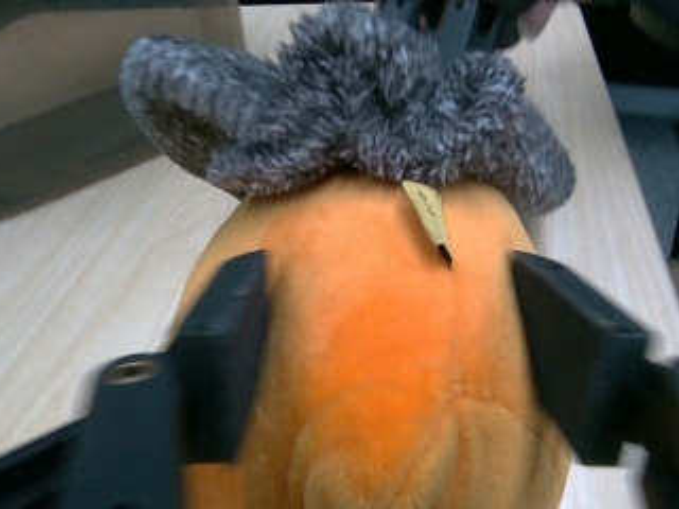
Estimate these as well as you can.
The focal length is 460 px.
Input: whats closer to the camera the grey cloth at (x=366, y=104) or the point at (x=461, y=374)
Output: the point at (x=461, y=374)
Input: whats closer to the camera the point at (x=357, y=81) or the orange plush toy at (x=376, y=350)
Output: the orange plush toy at (x=376, y=350)
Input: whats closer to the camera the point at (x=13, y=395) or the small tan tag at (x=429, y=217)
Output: the small tan tag at (x=429, y=217)
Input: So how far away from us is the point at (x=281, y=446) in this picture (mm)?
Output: 79mm
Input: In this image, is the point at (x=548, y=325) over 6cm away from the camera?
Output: yes
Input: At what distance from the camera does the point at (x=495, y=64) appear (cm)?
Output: 10.9cm
